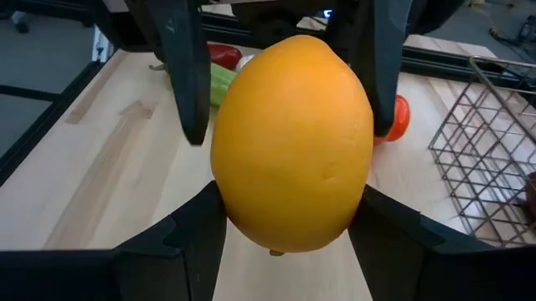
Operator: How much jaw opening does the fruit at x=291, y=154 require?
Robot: approx. 5.1 centimetres
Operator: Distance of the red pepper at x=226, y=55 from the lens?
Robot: approx. 40.8 centimetres
